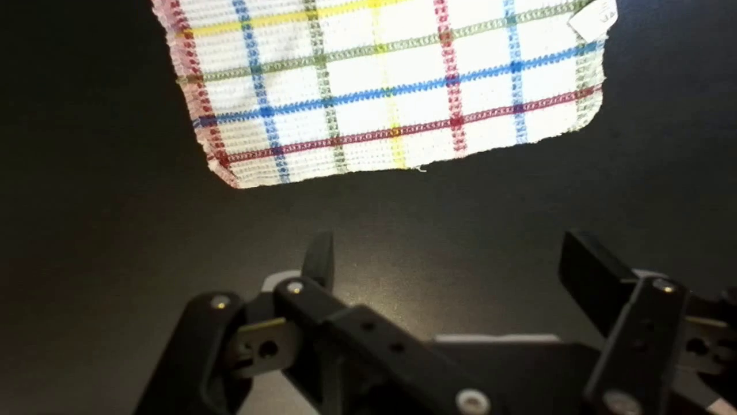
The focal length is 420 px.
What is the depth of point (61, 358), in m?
0.389
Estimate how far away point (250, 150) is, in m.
0.303
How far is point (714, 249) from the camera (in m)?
0.355
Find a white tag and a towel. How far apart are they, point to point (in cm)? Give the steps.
White tag: at (592, 21), depth ~ 26.7 cm
Towel: at (391, 86), depth ~ 28.8 cm
Difference in the image plane ~ 13.1 cm
Depth difference = 28.8 - 26.7 = 2.1 cm
Distance = sqrt(difference in the image plane**2 + depth difference**2) = sqrt(13.1**2 + 2.1**2) = 13.3 cm
